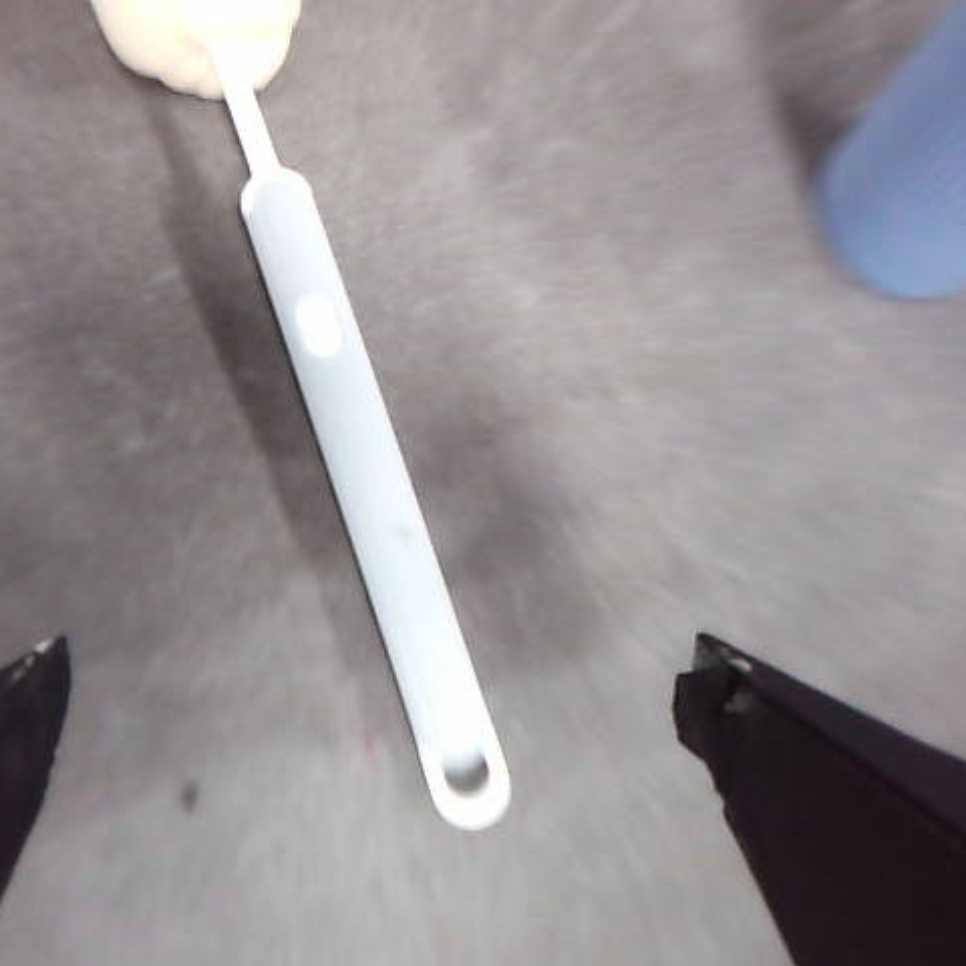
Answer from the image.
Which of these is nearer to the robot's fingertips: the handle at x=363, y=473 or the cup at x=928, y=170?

The handle

